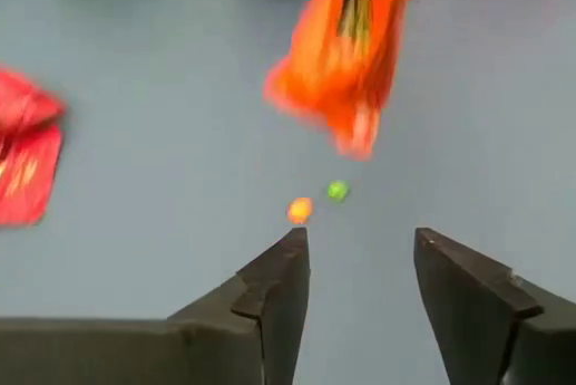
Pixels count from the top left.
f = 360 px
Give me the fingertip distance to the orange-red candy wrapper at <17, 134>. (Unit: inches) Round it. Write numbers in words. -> thirteen inches
